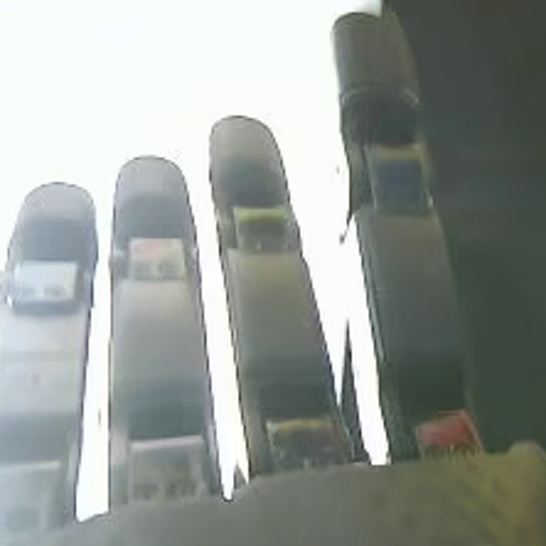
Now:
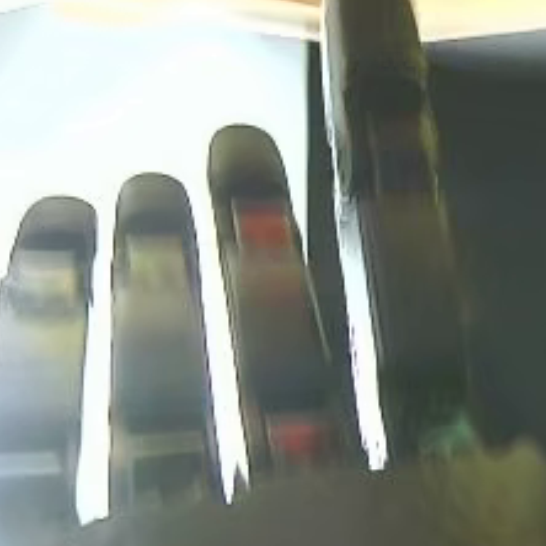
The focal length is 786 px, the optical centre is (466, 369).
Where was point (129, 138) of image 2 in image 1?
out of view
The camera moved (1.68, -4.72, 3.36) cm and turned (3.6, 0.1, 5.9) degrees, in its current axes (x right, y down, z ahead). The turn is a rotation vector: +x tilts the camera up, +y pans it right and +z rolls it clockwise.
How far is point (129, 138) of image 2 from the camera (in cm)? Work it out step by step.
Match in image 1: out of view, so can't triangulate
Depth by eye ~ 44.3 cm
